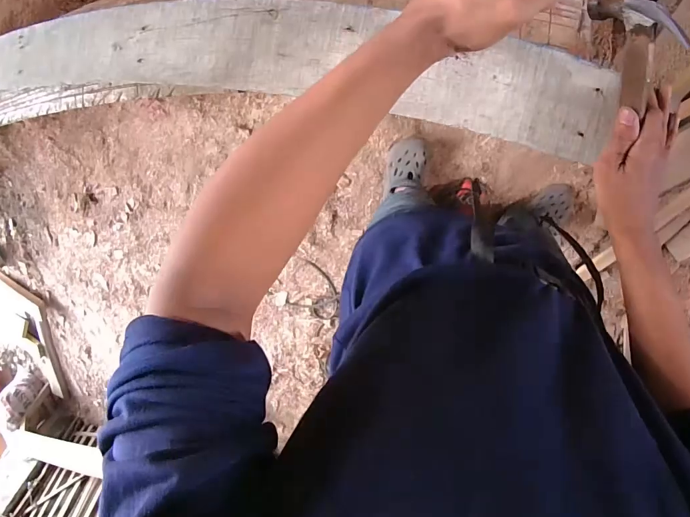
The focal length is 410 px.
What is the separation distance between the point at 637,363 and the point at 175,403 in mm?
403

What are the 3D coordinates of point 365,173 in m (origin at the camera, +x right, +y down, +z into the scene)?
(0.061, -0.281, 1.334)

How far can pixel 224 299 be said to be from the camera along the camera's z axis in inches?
10.33

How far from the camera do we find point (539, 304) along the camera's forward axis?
30.1 cm

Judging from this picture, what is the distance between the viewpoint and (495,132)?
0.391m

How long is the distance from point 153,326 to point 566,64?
0.419 m

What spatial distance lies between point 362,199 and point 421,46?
1.138 metres

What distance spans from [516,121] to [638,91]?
0.432 feet

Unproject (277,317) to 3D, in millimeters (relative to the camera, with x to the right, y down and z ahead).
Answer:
(-275, 232, 1623)

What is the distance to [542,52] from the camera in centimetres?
33.9

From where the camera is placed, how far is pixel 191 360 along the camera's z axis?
0.675 feet

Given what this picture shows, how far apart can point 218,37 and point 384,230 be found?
1.046 feet

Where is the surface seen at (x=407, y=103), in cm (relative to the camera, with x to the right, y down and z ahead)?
(6.0, -16.2, 40.5)

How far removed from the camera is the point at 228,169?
0.848 ft

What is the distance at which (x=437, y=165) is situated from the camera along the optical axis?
1.281 meters

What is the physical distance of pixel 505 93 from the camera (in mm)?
369

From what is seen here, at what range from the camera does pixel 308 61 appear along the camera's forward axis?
40.9 centimetres
